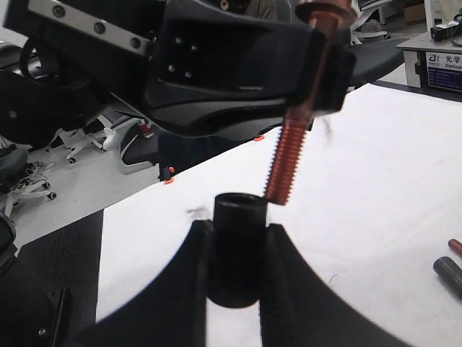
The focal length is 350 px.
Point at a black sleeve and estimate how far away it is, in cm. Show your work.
Location: (237, 217)
Edges: (233, 308), (240, 193)
Apparent size = sqrt((240 - 233)^2 + (308 - 193)^2) = 115 px
Physical size: about 3.4 cm
Depth = focal length * physical size / apparent size = 350 * 3.4 / 115 = 10.3 cm
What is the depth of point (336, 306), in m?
0.073
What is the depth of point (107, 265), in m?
0.510
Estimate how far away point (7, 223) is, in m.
0.400
